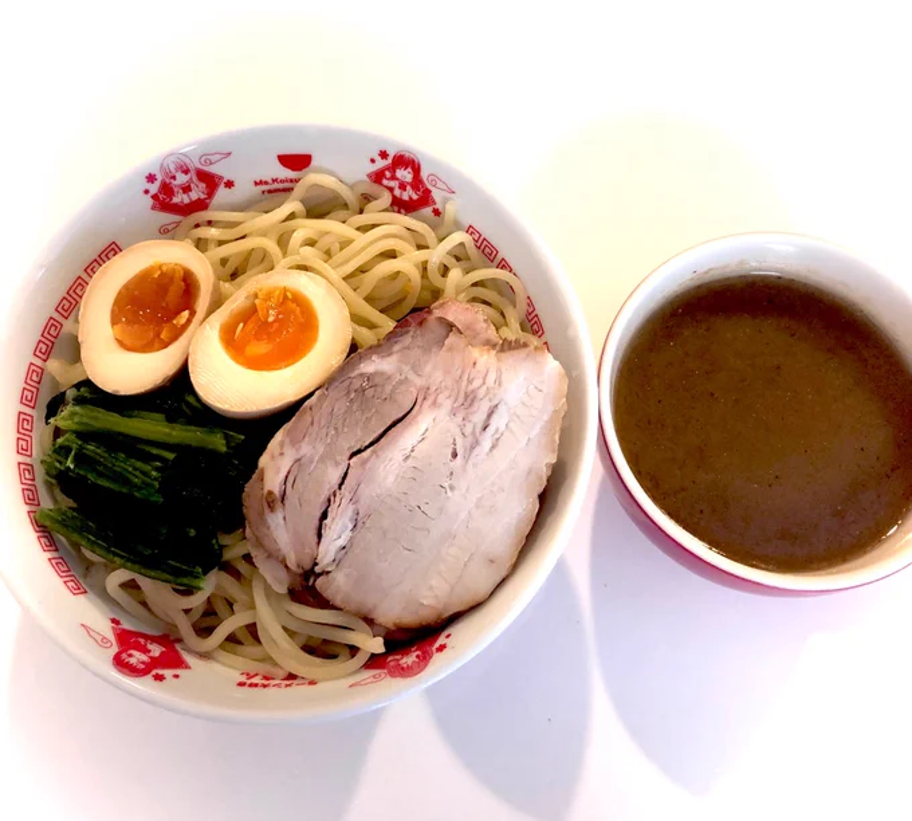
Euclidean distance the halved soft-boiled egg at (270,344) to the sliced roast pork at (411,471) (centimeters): 6.4
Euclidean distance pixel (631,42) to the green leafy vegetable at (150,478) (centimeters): 27.5
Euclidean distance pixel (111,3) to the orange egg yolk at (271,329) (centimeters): 20.1
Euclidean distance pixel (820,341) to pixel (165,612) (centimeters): 23.8
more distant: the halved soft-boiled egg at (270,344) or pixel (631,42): pixel (631,42)
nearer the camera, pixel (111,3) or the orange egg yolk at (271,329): orange egg yolk at (271,329)
